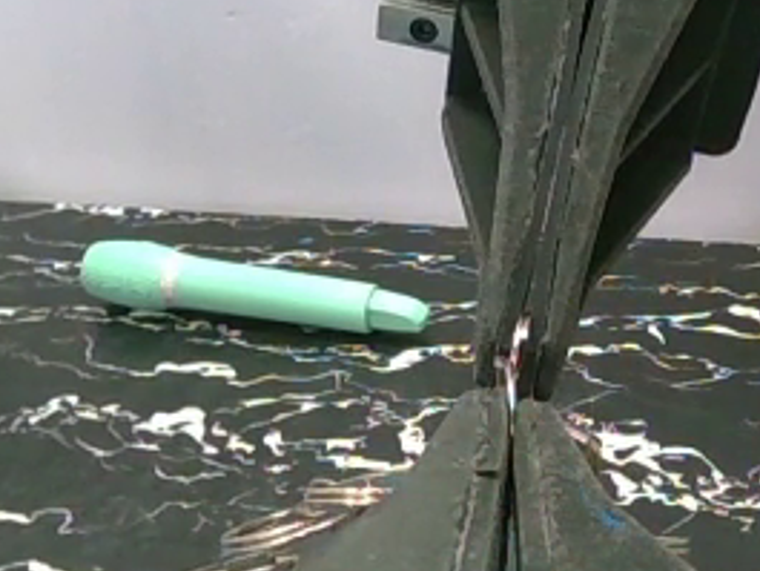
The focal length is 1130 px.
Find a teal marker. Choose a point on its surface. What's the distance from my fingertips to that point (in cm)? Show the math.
Where the fingertips would meet: at (509, 422), depth ≈ 14.9 cm
Teal marker: at (159, 276), depth ≈ 73.6 cm
Ahead = object depth − fingertip depth = 73.6 − 14.9 = 58.7 cm
Right of the fingertips ≈ -23.7 cm
Down from the fingertips ≈ -2.3 cm
Distance = √(ahead² + right² + down²) = √(58.7² + (-23.7)² + (-2.3)²) = 63.3 cm
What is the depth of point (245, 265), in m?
0.741
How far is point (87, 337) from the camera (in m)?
0.731
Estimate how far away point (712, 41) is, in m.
0.203
